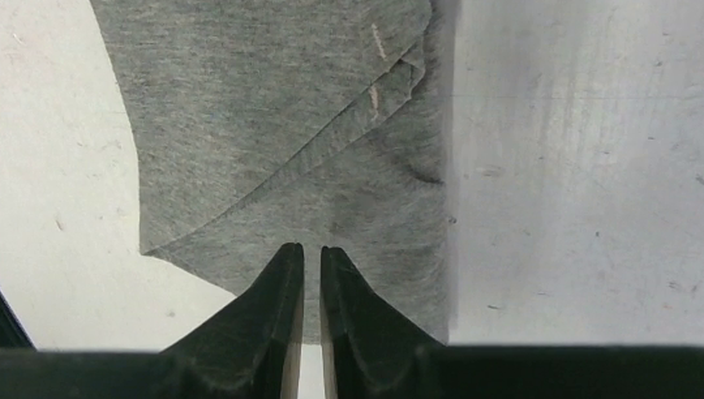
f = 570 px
Q1. how far away is the surface at (600, 335) from the surface at (43, 146)
In cm, please. Roughly is fine. Use a full sentence.
A1. The distance of the surface at (43, 146) from the surface at (600, 335) is about 20 cm.

Q2. delta depth the surface at (117, 287) vs the surface at (631, 158)? In cm, please. Roughly is fine. Use a full sentence.
A2. From the viewpoint, the surface at (117, 287) is farther than the surface at (631, 158) by approximately 9 cm.

Q3. depth from camera for the surface at (114, 304)
In cm, please. Roughly is fine. Use a full sentence.
A3. In camera coordinates, the surface at (114, 304) has a depth of 24 cm.

Q4. Give me the depth of the surface at (464, 34). In cm, please. Roughly is fine. Use a full sentence.
A4. From the viewpoint of this photo, the surface at (464, 34) is 13 cm away.

